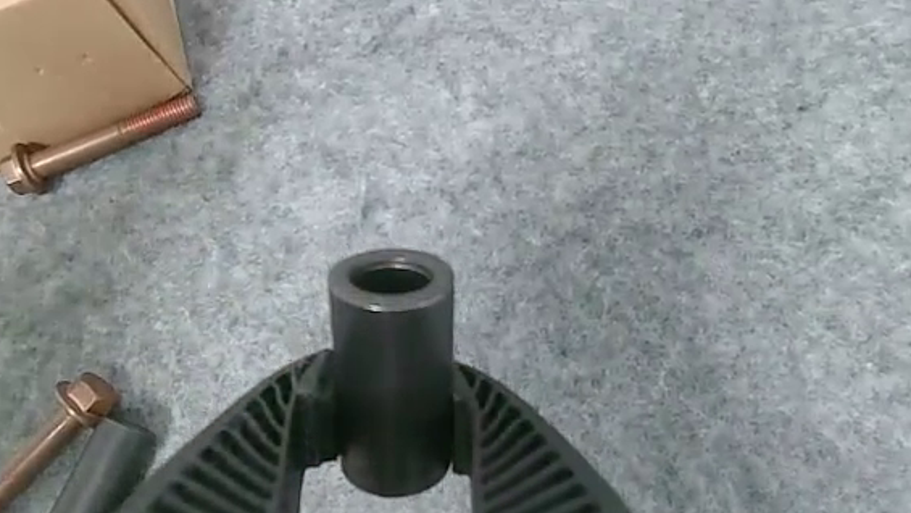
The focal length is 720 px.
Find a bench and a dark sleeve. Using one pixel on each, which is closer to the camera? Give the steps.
Bench: at (679, 113), depth ≈ 24.6 cm
Dark sleeve: at (391, 315), depth ≈ 10.6 cm
Compare the depths: 10.6 < 24.6
Closer to the camera: dark sleeve
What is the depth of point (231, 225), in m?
0.261
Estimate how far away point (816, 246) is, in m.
0.222
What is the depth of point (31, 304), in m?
0.264
